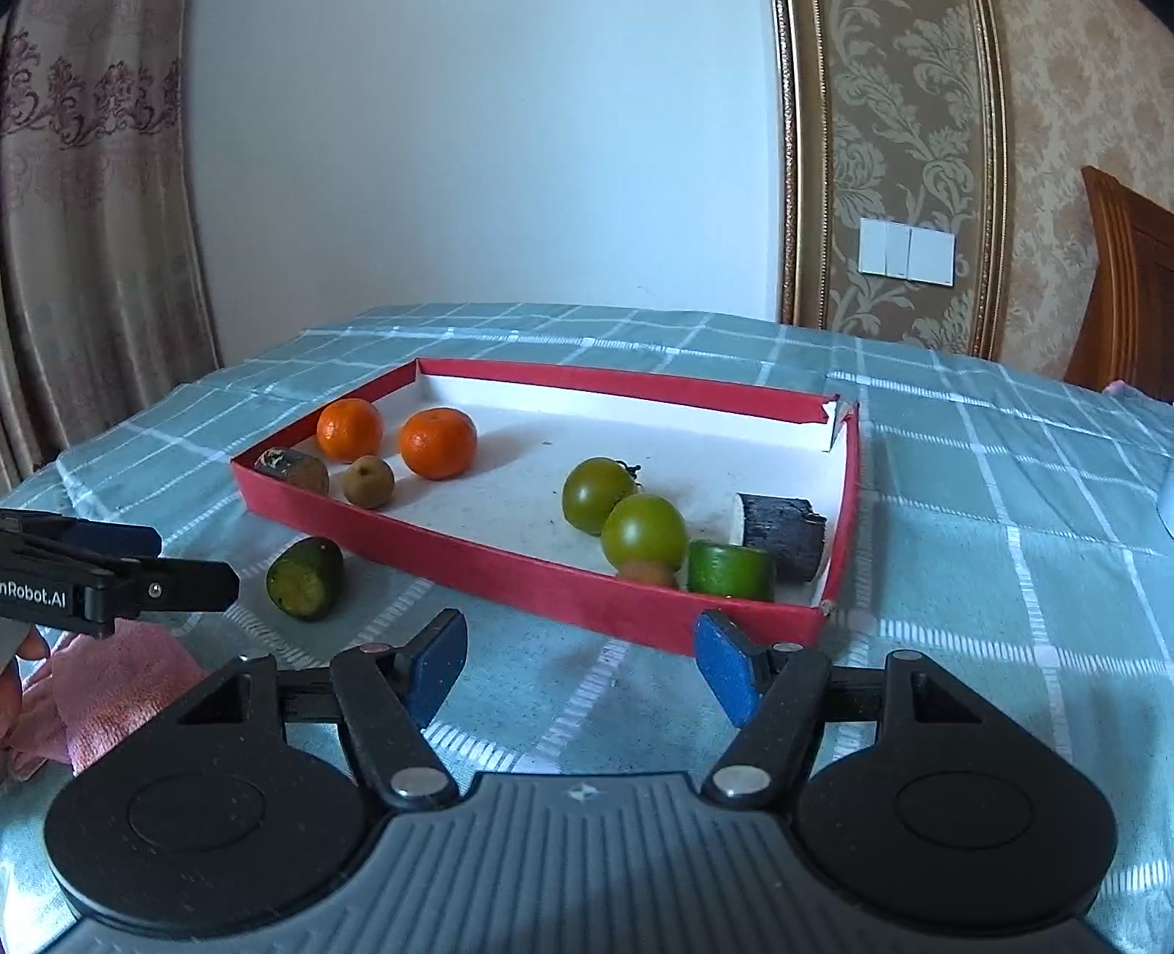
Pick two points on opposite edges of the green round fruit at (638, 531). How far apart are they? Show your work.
True size ≈ 3.4 cm
Edge pixels: (603, 529), (688, 534)
Size in the image = √((688 - 603)² + (534 - 529)²) = 85 px
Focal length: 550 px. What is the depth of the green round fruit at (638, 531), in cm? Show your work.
Depth = focal length × true size / size in the image = 550 × 3.4 / 85 = 22.0 cm
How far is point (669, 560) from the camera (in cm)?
21.1
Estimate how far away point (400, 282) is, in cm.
97.0
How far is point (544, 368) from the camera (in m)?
0.377
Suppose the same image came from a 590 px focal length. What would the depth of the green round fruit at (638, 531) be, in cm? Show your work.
Depth = focal length × true size / size in the image = 590 × 3.4 / 85 = 23.6 cm
